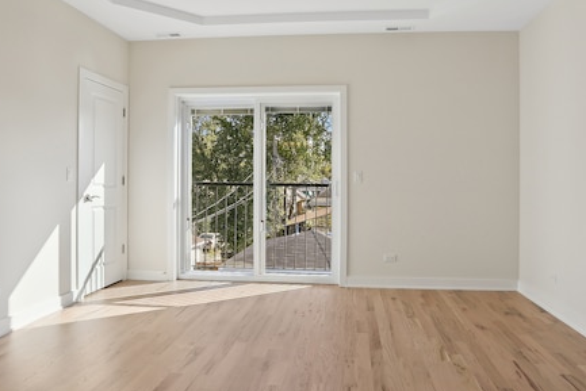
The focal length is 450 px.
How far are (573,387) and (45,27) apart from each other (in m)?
4.60

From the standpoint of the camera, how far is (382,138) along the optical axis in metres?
4.83

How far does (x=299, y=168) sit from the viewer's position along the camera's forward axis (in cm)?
514

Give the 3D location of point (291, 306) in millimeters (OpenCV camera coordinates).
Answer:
(-9, 1012, 4171)

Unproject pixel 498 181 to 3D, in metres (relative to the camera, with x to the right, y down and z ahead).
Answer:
(2.18, -0.15, 4.71)

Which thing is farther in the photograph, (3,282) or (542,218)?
(542,218)

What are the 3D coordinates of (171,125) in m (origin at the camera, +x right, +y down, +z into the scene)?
(-1.38, -0.81, 5.12)

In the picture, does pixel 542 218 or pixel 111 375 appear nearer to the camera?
pixel 111 375

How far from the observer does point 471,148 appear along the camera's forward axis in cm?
472

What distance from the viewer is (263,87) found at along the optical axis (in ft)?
16.3

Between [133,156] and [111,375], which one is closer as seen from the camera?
[111,375]

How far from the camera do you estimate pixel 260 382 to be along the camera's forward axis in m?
2.61

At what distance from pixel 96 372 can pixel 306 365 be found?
1.26m

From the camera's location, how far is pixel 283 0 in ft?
13.5

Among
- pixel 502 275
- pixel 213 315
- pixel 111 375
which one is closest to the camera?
pixel 111 375

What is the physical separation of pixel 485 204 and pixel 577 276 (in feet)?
4.41

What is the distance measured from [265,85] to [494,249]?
9.94 ft

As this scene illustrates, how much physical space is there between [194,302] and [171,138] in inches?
74.4

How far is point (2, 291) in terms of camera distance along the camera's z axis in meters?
3.42

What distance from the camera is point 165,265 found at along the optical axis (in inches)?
205

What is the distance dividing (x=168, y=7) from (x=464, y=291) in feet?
13.6

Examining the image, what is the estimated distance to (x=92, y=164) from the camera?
4.54m

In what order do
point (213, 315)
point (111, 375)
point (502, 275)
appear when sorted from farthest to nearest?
point (502, 275) → point (213, 315) → point (111, 375)
